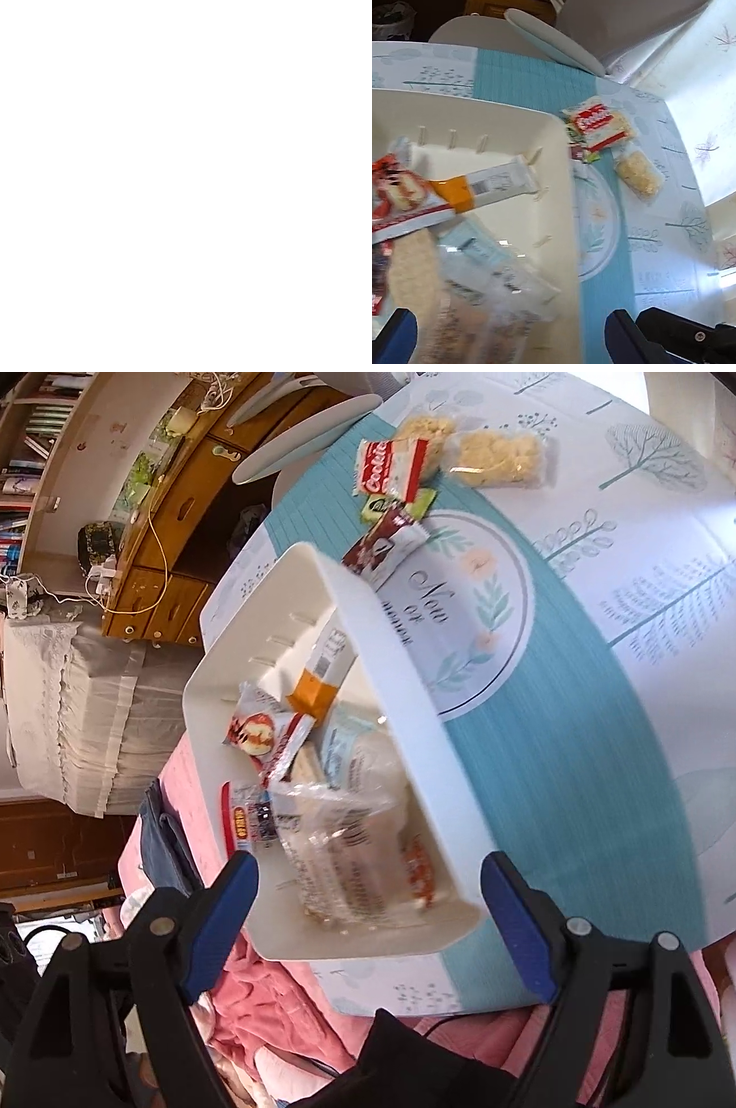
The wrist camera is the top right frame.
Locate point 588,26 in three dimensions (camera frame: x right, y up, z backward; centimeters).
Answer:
(11.4, 46.0, -77.5)

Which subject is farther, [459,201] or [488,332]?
[459,201]

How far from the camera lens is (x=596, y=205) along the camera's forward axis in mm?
420

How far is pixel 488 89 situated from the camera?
17.74 inches

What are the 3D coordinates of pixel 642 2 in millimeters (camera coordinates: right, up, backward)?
(234, 455, -614)

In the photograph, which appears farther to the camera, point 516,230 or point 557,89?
point 557,89

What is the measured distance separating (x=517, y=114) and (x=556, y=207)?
0.376 feet

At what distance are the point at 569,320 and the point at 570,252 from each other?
63 mm

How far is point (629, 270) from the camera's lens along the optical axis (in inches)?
15.35

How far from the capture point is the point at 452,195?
31.8 cm

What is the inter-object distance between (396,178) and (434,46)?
32.7 centimetres

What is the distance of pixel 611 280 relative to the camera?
1.214 feet

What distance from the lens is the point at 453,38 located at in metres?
0.801

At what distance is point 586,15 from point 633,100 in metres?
0.382

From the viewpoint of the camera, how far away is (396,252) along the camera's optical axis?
0.253 meters

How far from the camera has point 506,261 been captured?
0.276 meters

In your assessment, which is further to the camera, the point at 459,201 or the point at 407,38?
the point at 407,38

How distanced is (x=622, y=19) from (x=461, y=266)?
704 millimetres

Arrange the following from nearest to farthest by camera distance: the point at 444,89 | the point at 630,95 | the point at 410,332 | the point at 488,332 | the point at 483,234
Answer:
the point at 410,332, the point at 488,332, the point at 483,234, the point at 444,89, the point at 630,95

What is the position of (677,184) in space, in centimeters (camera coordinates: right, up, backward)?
(23.8, 0.4, -53.4)

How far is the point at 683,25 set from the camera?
515 mm

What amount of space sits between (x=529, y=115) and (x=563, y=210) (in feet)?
0.383

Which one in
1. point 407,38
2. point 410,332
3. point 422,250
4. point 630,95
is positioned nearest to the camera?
point 410,332
